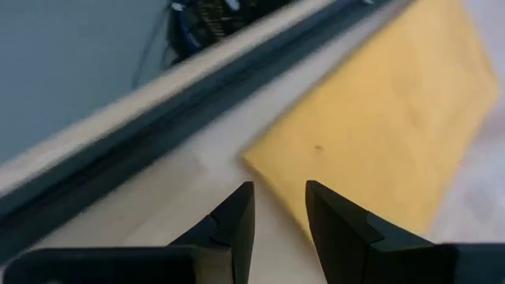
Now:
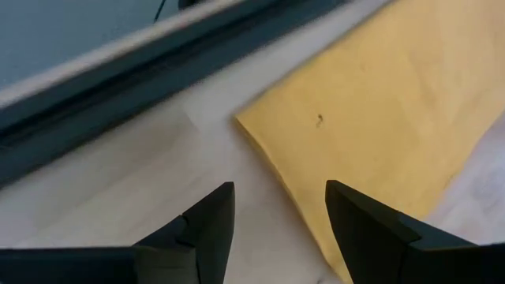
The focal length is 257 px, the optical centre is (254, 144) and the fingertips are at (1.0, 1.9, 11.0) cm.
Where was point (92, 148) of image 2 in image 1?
[117, 197]
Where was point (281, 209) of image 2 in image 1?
[292, 236]
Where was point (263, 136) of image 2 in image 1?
[270, 169]
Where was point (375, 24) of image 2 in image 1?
[361, 56]
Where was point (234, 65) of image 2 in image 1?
[237, 109]
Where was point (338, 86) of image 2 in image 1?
[332, 117]
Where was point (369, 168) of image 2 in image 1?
[367, 189]
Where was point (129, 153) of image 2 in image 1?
[149, 198]
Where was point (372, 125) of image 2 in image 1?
[366, 149]
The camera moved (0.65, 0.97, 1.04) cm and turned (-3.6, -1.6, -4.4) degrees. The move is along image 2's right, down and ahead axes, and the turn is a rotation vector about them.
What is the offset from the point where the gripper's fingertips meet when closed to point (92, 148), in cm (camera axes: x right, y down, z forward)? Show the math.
Same point in image 1: (117, 197)
Lens distortion: small
Corrected for the turn = (117, 197) rotated by (3.6, 1.6, 4.4) degrees = (124, 170)
Disparity in x = 124 - 92 = 32 px
Pixels from centre = 124 - 254 = -130 px
Depth = (focal length * move right - pixels from centre * move ahead) / disparity = (257 * 0.65 - (-130) * 1.04) / 32 = (167.05 - (-135.2)) / 32 = 302.25 / 32 = 9.4 cm
Right of the camera = (x - centre x) * depth / focal length = (92 - 254) * 9.4 / 257 = -5.9 cm
Down from the camera = (y - centre y) * depth / focal length = (148 - 144) * 9.4 / 257 = 0.1 cm
From the fingertips = (right, down, depth) - fingertips = (-5.9, 0.1, 9.4) - (1.0, 1.9, 11.0) = (-6.9, -1.8, -1.6) cm
Is that point where the fingertips would close? no
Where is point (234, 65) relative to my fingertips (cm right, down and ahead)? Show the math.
Same point in image 1: (237, 109)
Lens distortion: small
Corrected for the turn = (237, 109) rotated by (3.6, 1.6, 4.4) degrees = (247, 92)
Disparity in y = 92 - 65 = 27 px
Pixels from centre = 92 - 144 = -52 px
Depth = (focal length * move down - pixels from centre * move ahead) / disparity = (257 * 0.97 - (-52) * 1.04) / 27 = (249.29 - (-54.08)) / 27 = 303.37 / 27 = 11.2 cm
Right of the camera = (x - centre x) * depth / focal length = (234 - 254) * 11.2 / 257 = -0.9 cm
Down from the camera = (y - centre y) * depth / focal length = (65 - 144) * 11.2 / 257 = -3.4 cm
From the fingertips = (right, down, depth) - fingertips = (-0.9, -3.4, 11.2) - (1.0, 1.9, 11.0) = (-1.9, -5.3, 0.2) cm
Is that point where the fingertips would close? no
